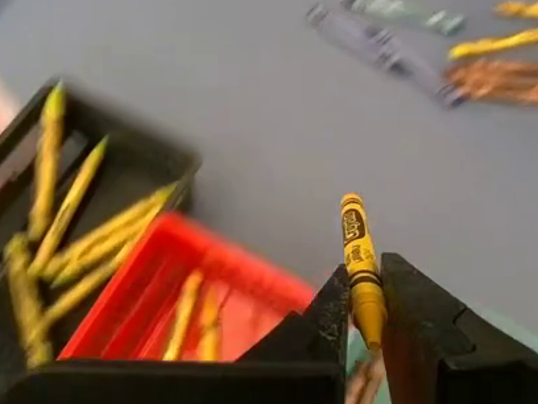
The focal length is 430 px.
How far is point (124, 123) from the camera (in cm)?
24.0
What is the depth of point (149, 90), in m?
0.31
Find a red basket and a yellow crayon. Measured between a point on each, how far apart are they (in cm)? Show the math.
Red basket: at (124, 328), depth ≈ 22.5 cm
Yellow crayon: at (54, 104), depth ≈ 24.7 cm
Offset across the image ≈ 13.3 cm
Depth offset = 24.7 - 22.5 = 2.2 cm
Distance = sqrt(offset across the image^2 + depth offset^2) = sqrt(13.3^2 + 2.2^2) = 13.5 cm
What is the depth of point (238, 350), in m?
0.25
